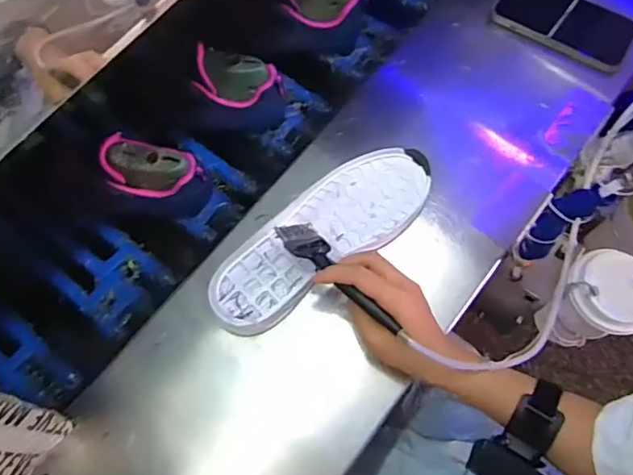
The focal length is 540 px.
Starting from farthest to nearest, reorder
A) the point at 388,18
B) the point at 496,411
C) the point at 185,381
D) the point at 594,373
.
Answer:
the point at 594,373
the point at 185,381
the point at 388,18
the point at 496,411

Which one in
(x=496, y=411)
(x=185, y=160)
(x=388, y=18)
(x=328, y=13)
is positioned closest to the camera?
(x=496, y=411)

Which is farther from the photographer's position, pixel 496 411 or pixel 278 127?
pixel 278 127

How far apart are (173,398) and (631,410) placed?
75.3cm

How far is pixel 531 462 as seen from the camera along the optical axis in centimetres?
46.1

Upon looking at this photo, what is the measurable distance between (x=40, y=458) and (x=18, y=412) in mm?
97

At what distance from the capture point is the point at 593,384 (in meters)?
1.224

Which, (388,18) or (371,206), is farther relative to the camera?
(388,18)

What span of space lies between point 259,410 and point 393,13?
0.712 m

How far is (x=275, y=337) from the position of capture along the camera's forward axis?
98.6 centimetres

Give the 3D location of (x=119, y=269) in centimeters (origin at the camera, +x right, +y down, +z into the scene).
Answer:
(-22.3, 3.7, 61.7)

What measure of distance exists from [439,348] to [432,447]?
6.67 inches

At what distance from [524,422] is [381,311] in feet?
0.487

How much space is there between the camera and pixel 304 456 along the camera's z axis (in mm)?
1012

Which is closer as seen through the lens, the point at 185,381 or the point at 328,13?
the point at 328,13

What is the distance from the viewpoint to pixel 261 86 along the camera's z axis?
60.9 centimetres

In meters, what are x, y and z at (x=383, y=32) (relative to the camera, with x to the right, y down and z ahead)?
(0.090, -0.276, 0.732)

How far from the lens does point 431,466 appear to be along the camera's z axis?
1.929 feet

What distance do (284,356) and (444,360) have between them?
1.849 feet

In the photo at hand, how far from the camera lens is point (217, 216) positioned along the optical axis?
0.632 metres

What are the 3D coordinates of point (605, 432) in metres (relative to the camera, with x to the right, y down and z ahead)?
(0.215, 0.145, 0.404)

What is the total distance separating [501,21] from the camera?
664mm

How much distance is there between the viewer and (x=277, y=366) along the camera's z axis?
39.38 inches
